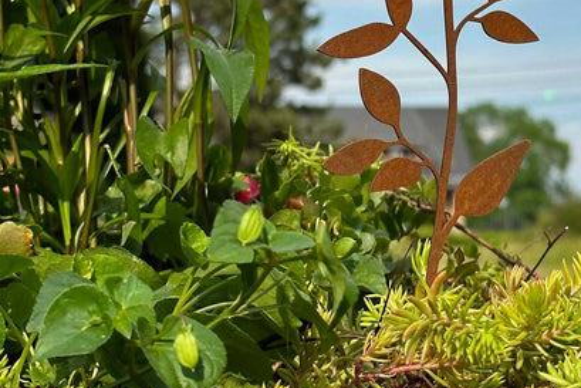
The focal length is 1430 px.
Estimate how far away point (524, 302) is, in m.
0.72
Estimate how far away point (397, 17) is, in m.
0.76
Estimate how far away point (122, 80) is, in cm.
85.3
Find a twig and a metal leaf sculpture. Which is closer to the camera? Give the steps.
Twig: pixel (472, 235), depth ≈ 86.9 cm
Metal leaf sculpture: pixel (401, 12), depth ≈ 76.5 cm
Compare the depths: 76.5 < 86.9
Answer: metal leaf sculpture
